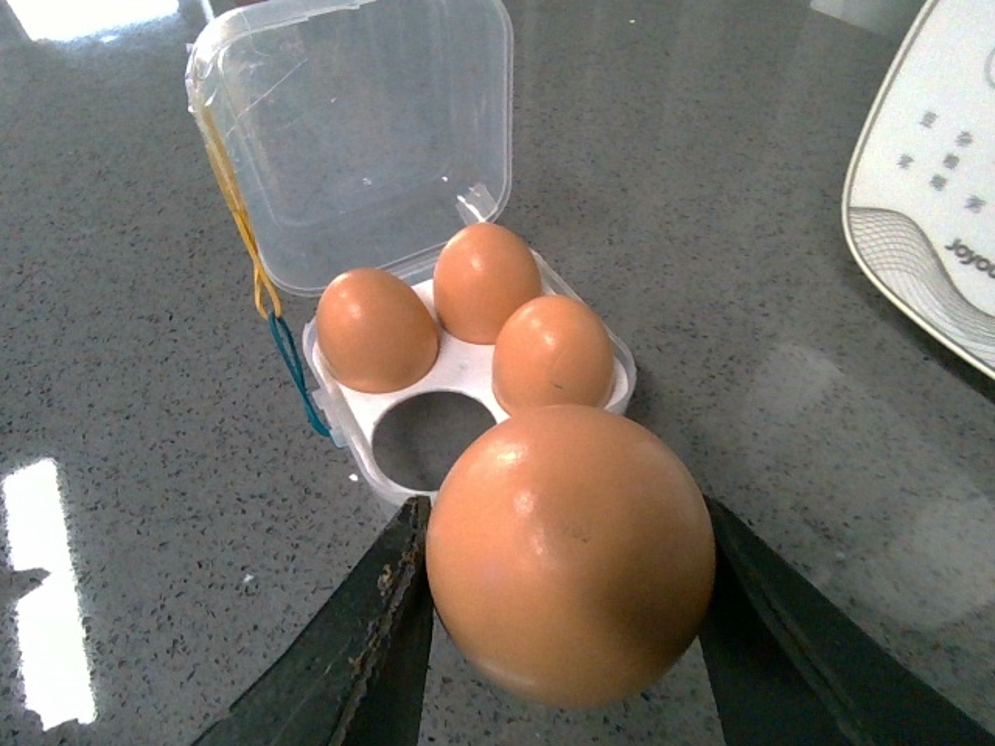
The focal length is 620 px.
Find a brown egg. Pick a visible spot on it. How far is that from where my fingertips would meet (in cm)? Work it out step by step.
Where the fingertips would meet: pixel (547, 519), depth ~ 10.0 cm
Brown egg: pixel (571, 543), depth ~ 7.6 cm
Forward = object depth - fingertip depth = 7.6 - 10.0 = -2.4 cm
Right of the fingertips ~ 0.1 cm
Down from the fingertips ~ -0.3 cm
Total distance = sqrt(forward**2 + right**2 + down**2) = sqrt((-2.4)**2 + 0.1**2 + (-0.3)**2) = 2.4 cm
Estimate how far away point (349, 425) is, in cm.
20.8
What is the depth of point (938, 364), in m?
0.264
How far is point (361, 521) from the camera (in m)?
0.223
